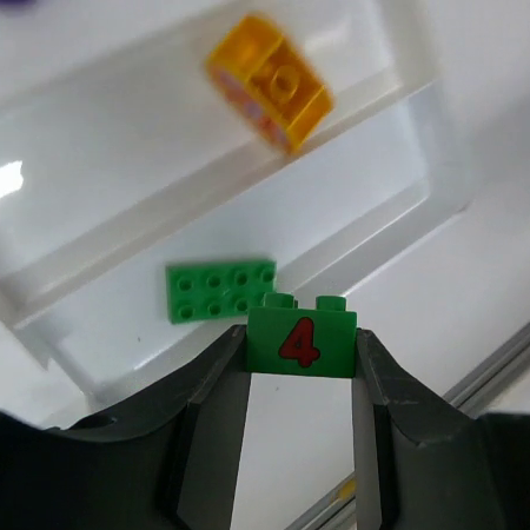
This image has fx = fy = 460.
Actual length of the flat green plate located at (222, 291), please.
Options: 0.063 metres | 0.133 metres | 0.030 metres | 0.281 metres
0.063 metres
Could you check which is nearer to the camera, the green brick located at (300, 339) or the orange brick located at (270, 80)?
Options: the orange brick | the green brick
the green brick
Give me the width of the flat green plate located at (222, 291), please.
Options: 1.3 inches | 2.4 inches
1.3 inches
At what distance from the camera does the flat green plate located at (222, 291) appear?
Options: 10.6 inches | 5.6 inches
10.6 inches
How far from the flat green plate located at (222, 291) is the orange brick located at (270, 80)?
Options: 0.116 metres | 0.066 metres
0.116 metres
